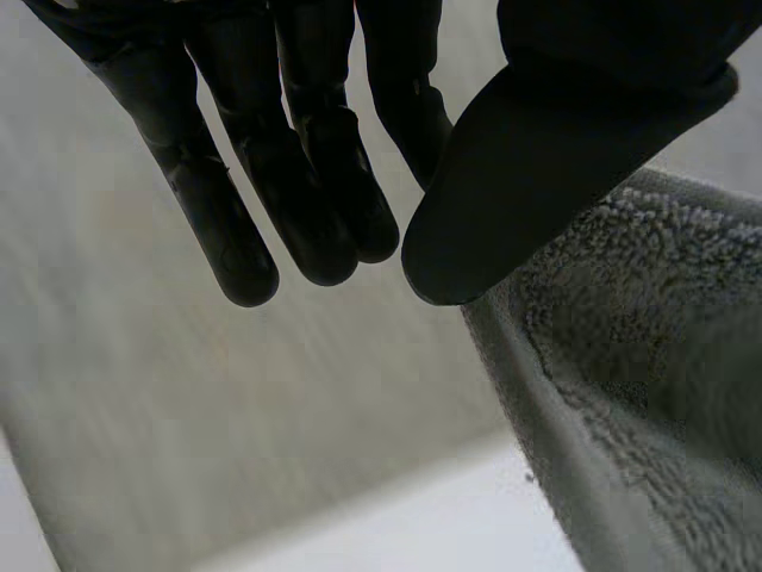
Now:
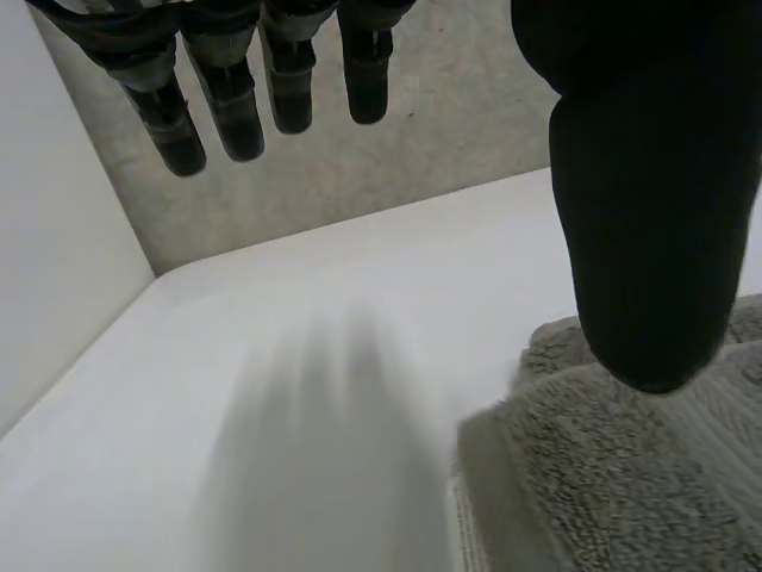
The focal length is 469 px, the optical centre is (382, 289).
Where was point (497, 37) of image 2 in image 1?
[420, 335]
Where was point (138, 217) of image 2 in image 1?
[68, 552]
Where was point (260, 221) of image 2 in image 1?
[205, 533]
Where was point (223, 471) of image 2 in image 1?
out of view
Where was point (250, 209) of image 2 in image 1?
[195, 522]
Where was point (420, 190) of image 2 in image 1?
[368, 476]
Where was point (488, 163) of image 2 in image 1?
[429, 442]
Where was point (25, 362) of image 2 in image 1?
out of view
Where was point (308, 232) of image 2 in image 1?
[258, 541]
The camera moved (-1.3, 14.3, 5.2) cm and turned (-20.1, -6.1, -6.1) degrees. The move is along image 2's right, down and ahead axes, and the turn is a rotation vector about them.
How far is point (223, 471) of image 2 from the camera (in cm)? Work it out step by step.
Match in image 1: out of view, so can't triangulate
Estimated depth ~ 22.5 cm
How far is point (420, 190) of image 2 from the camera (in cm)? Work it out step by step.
Match in image 1: (368, 476)
Lens distortion: small
Without the rotation = (368, 476) rotated by (20.1, 6.1, 6.1) degrees = (408, 303)
Shift in y = 303 - 190 = 113 px
Pixels from centre = 303 - 289 = 14 px
Depth = (focal length * move down - pixels from centre * move ahead) / shift = (469 * 14.3 - 14 * 5.2) / 113 = (6706.7 - 72.8) / 113 = 6633.9 / 113 = 58.7 cm
